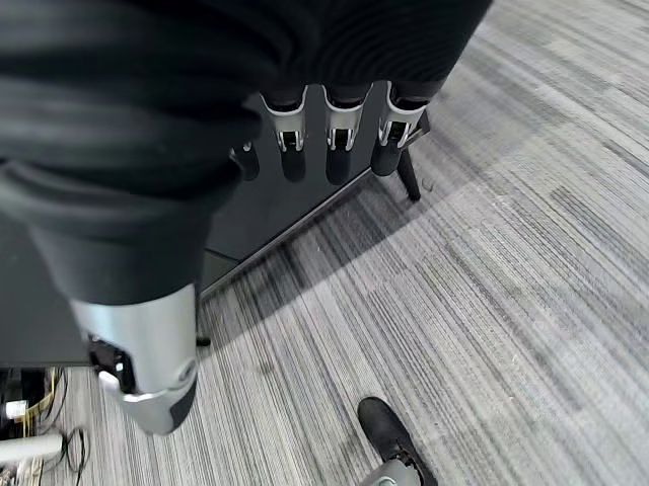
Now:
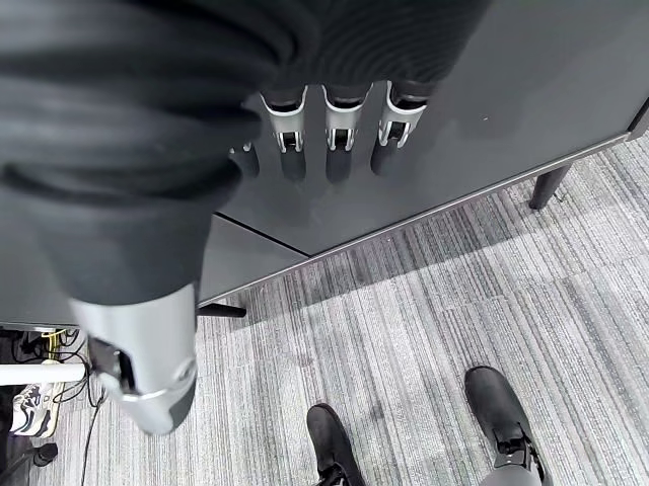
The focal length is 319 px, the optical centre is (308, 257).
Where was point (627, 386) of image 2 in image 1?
[509, 313]
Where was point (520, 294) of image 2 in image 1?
[419, 264]
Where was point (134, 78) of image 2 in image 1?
on the gripper
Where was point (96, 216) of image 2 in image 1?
on the gripper
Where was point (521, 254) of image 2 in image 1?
[413, 235]
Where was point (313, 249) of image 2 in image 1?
[242, 255]
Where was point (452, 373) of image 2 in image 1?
[384, 340]
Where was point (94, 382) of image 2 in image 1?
[72, 453]
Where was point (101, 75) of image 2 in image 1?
on the gripper
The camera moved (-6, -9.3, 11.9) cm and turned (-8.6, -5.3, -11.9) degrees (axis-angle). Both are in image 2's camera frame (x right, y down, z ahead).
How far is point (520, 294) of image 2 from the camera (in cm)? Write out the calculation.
Same point in image 1: (419, 264)
Lens distortion: small
Corrected for the turn = (419, 264) rotated by (8.6, 5.3, 11.9) degrees = (454, 243)
Shift in x = 454 − 520 = -66 px
Pixels from centre = 454 − 308 = 146 px
Depth = (focal length × move right − pixels from centre × move ahead) ÷ shift = (319 × (-6) − 146 × 11.9) ÷ (-66) = (-1914 − 1737.4) ÷ (-66) = -3651.4 ÷ (-66) = 55.3 cm
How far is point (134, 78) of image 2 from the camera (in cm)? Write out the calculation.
Same point in image 1: it moves with the camera, so can't triangulate
Depth ≈ 4.8 cm
